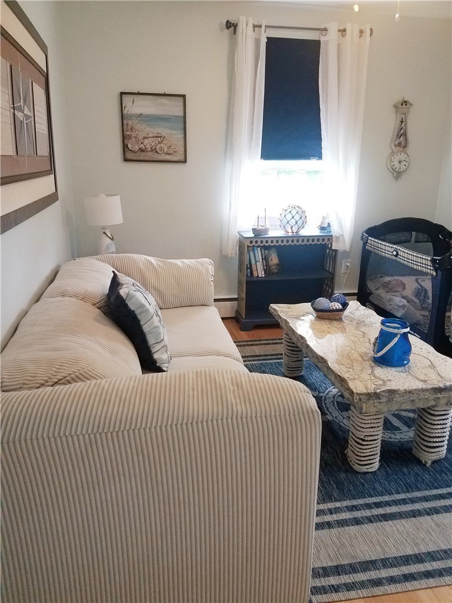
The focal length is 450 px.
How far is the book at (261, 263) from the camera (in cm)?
350.2
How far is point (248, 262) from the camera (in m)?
3.50
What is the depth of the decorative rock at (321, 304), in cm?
256.5
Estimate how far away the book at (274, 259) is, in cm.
347.8
